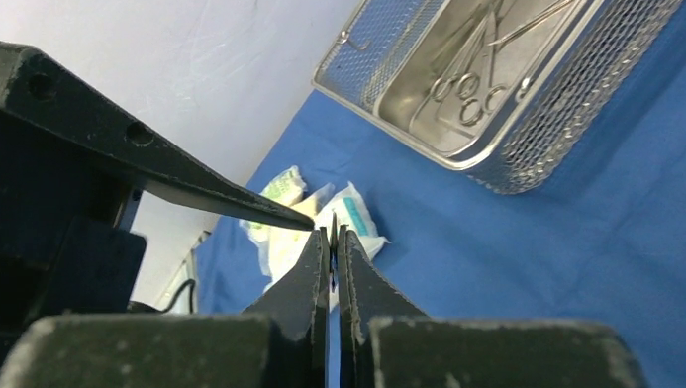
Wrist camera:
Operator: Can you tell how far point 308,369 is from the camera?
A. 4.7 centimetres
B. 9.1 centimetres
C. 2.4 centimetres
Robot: A. 4.7 centimetres
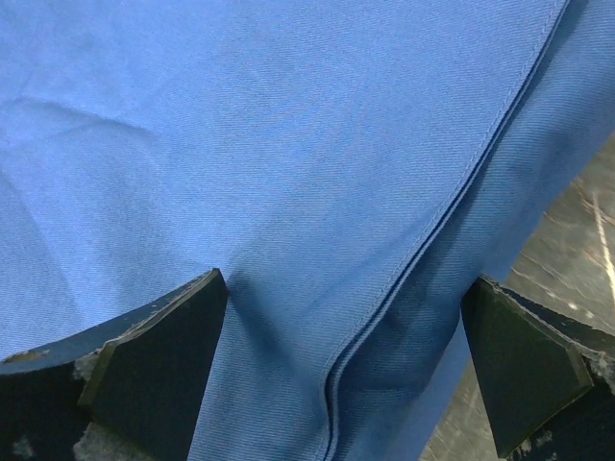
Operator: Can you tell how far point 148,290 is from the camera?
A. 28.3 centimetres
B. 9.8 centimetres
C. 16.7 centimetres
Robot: C. 16.7 centimetres
